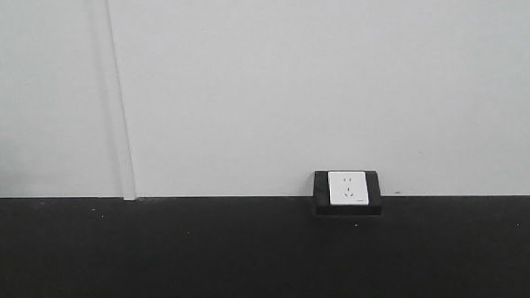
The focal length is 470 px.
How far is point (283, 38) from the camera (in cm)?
95.2
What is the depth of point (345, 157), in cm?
106.4
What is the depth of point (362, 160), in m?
1.070
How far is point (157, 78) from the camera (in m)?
0.983
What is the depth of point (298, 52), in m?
0.966
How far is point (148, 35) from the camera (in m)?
0.950
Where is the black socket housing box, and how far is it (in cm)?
(336, 192), 102.7 cm
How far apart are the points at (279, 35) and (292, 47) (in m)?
0.034
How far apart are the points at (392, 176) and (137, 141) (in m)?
0.588
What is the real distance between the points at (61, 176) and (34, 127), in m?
0.128
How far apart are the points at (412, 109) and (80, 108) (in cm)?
73.2
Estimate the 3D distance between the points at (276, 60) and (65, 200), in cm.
60.0
